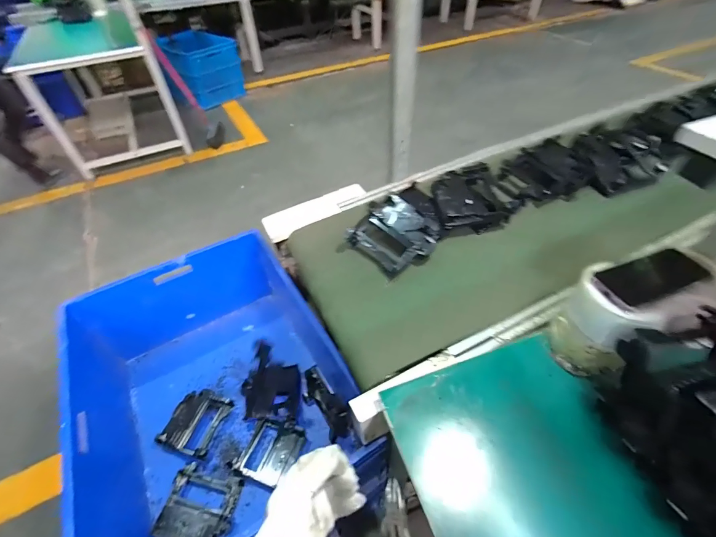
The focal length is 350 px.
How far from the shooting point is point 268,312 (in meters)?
1.343

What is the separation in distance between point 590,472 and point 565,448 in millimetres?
49

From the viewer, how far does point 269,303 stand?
136.5 centimetres

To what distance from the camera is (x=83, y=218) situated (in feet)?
7.485

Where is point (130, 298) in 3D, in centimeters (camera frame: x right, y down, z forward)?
(-69.8, 9.3, 106.7)

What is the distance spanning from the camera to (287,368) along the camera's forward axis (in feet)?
3.688

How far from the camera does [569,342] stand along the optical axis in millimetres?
596

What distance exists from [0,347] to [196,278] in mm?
1120

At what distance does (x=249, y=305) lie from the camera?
1.362 meters

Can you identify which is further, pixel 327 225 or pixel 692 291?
pixel 327 225

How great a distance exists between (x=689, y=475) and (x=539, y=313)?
1.066 feet

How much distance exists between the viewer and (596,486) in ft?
1.800

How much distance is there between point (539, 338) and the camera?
2.107 feet

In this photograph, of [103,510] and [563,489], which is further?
[103,510]

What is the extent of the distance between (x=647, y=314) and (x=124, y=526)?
1129mm

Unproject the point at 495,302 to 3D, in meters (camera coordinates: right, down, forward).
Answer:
(0.331, 0.080, 0.835)

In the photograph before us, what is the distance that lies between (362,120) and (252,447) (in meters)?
2.151

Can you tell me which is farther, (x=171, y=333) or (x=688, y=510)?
(x=171, y=333)

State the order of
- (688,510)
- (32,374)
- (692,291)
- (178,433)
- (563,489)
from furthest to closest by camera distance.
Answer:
1. (32,374)
2. (178,433)
3. (563,489)
4. (692,291)
5. (688,510)

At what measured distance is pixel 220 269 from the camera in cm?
122.3

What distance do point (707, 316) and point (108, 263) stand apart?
8.148 ft

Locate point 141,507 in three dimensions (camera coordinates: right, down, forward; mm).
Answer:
(-557, 614, 892)

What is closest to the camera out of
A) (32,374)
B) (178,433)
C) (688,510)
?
(688,510)
